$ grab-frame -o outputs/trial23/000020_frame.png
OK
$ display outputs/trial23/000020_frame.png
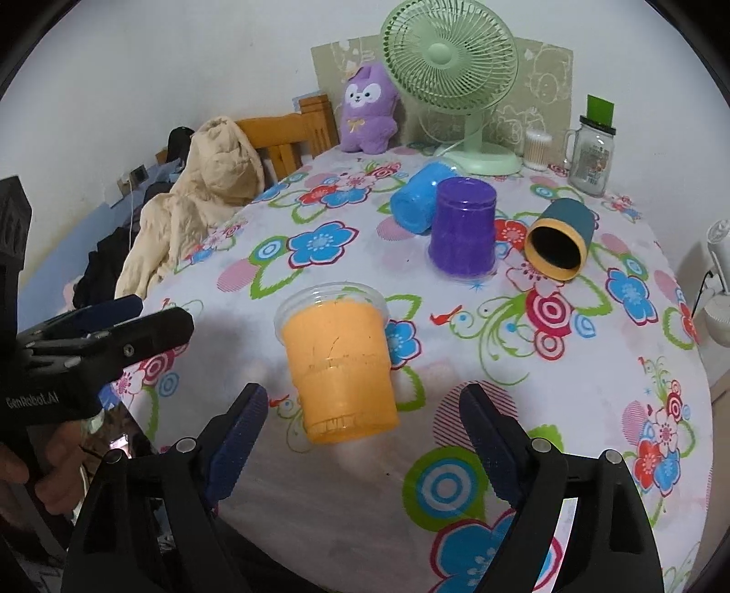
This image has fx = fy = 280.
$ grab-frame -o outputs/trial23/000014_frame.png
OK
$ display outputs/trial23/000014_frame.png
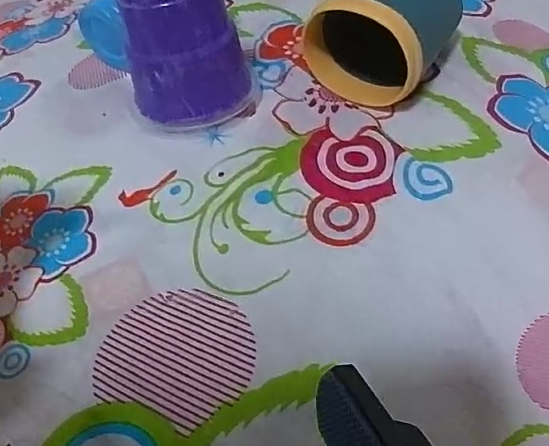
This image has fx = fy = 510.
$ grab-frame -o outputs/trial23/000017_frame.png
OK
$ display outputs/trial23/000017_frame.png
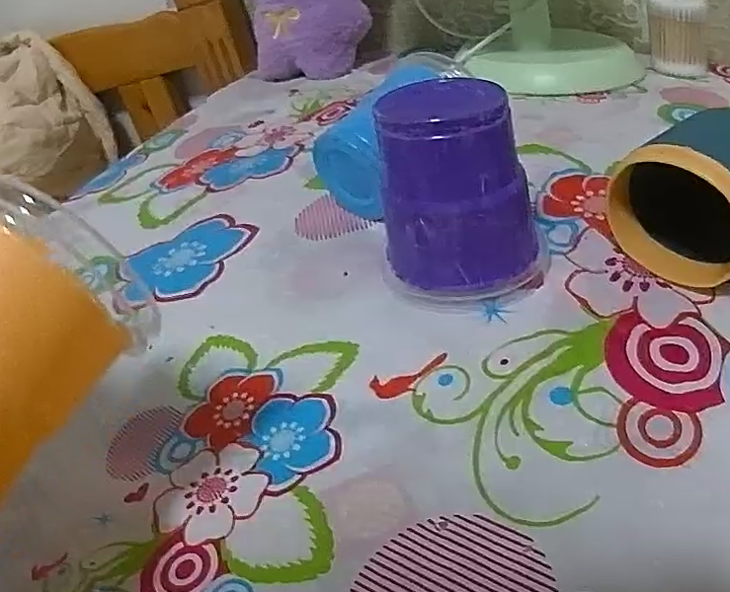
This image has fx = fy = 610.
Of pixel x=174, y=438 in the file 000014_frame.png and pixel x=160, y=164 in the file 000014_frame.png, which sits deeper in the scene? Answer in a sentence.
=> Between pixel x=160, y=164 in the file 000014_frame.png and pixel x=174, y=438 in the file 000014_frame.png, the one that lies farther from the camera is pixel x=160, y=164 in the file 000014_frame.png.
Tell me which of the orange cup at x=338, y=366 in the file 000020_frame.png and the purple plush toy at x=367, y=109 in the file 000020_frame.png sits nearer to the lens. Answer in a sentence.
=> When the orange cup at x=338, y=366 in the file 000020_frame.png and the purple plush toy at x=367, y=109 in the file 000020_frame.png are compared by distance to the camera, the closer is the orange cup.
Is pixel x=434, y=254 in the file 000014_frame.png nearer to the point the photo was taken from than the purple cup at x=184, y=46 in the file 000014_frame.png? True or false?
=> True
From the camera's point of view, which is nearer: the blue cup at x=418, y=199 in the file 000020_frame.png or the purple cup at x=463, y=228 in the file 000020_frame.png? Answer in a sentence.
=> Of the blue cup at x=418, y=199 in the file 000020_frame.png and the purple cup at x=463, y=228 in the file 000020_frame.png, the shallower in depth is the purple cup.
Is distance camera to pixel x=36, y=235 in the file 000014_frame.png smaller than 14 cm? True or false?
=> False
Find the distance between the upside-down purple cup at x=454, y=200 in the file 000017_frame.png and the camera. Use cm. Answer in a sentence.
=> Seen from the camera, the upside-down purple cup at x=454, y=200 in the file 000017_frame.png lies at a depth of 22.7 cm.
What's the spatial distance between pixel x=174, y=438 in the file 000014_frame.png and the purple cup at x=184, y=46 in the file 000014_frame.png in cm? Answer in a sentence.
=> A straight line from pixel x=174, y=438 in the file 000014_frame.png to the purple cup at x=184, y=46 in the file 000014_frame.png would be 17.6 cm long.
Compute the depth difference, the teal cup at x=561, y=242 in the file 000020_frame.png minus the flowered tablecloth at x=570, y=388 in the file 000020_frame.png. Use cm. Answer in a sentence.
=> Subtracting the depth of the flowered tablecloth at x=570, y=388 in the file 000020_frame.png from that of the teal cup at x=561, y=242 in the file 000020_frame.png gives 8.8 cm.
